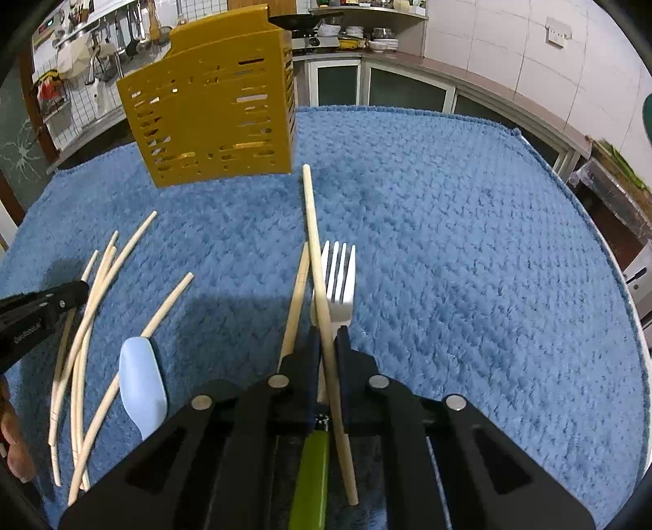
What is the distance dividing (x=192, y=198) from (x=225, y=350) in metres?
0.15

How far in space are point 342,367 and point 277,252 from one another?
92 mm

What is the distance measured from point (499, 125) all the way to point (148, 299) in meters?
0.53

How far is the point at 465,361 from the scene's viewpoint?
117 millimetres

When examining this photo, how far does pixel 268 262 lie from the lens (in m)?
0.15

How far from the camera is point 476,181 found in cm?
21.5

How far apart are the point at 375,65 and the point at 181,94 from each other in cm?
118.6

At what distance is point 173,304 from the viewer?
137 mm

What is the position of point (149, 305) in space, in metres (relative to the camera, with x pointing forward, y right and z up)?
(0.135, -0.117, -0.025)

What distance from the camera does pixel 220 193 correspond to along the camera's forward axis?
0.20 meters

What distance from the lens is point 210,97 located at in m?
0.15

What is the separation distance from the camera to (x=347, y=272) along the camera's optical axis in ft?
0.49

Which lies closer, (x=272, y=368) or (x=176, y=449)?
(x=176, y=449)

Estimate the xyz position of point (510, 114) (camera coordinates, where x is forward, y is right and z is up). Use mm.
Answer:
(554, 622, 517)

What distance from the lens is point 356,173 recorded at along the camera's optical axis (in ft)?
0.69

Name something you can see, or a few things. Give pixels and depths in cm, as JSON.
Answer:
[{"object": "green-handled utensil", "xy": [311, 477], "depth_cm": 7.9}, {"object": "pale blue spatula", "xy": [142, 387], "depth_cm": 9.9}, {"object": "white fork", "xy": [338, 277], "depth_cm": 14.5}]

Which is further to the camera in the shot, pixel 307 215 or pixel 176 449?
pixel 307 215
